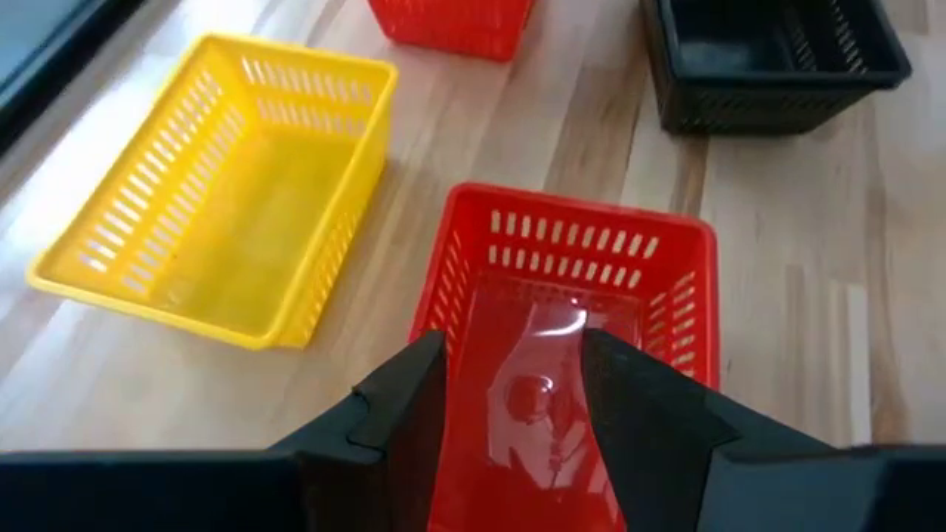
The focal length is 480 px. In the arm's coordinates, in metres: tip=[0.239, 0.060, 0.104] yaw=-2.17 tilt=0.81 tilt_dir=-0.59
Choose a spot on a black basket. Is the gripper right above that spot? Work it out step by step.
Black basket: at (730, 82)
Where the gripper would land: (502, 432)
Gap right in the picture ≈ 0.118 m
Gap up in the picture ≈ 0.161 m
Picture right, in the arm's axes = (cos(yaw), sin(yaw)) = (cos(-2.17), sin(-2.17)) = (-0.564, -0.826)
Picture up, in the arm's axes = (-sin(yaw), cos(yaw)) = (0.826, -0.564)
Move = gap right × picture right + gap up × picture up = 0.118 × (-0.564, -0.826) + 0.161 × (0.826, -0.564) = (0.066, -0.188) m
Goal = tip + move = (0.239, 0.060) + (0.066, -0.188) = (0.305, -0.128) m
Length of the move = √(0.066² + (-0.188)²) = 0.199 m
Lined up (within 0.02 m)? 0.199 ≥ 0.02, so no
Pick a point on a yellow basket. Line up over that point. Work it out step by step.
Yellow basket: at (201, 246)
Where the gripper would land: (502, 432)
Gap right in the picture ≈ -0.166 m
Gap up in the picture ≈ 0.100 m
Picture right, in the arm's axes = (cos(yaw), sin(yaw)) = (cos(-2.17), sin(-2.17)) = (-0.564, -0.826)
Picture up, in the arm's axes = (-sin(yaw), cos(yaw)) = (0.826, -0.564)
Move = gap right × picture right + gap up × picture up = -0.166 × (-0.564, -0.826) + 0.100 × (0.826, -0.564) = (0.176, 0.081) m
Goal = tip + move = (0.239, 0.060) + (0.176, 0.081) = (0.415, 0.141) m
Length of the move = √(0.176² + 0.081²) = 0.194 m
Lined up to begin with (within 0.02 m)? 0.194 ≥ 0.02, so no
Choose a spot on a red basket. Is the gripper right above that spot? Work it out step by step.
Red basket: at (464, 27)
Where the gripper would land: (502, 432)
Gap right in the picture ≈ -0.019 m
Gap up in the picture ≈ 0.245 m
Picture right, in the arm's axes = (cos(yaw), sin(yaw)) = (cos(-2.17), sin(-2.17)) = (-0.564, -0.826)
Picture up, in the arm's axes = (-sin(yaw), cos(yaw)) = (0.826, -0.564)
Move = gap right × picture right + gap up × picture up = -0.019 × (-0.564, -0.826) + 0.245 × (0.826, -0.564) = (0.213, -0.122) m
Goal = tip + move = (0.239, 0.060) + (0.213, -0.122) = (0.452, -0.062) m
Length of the move = √(0.213² + (-0.122)²) = 0.245 m
Lined up (within 0.02 m)? 0.245 ≥ 0.02, so no
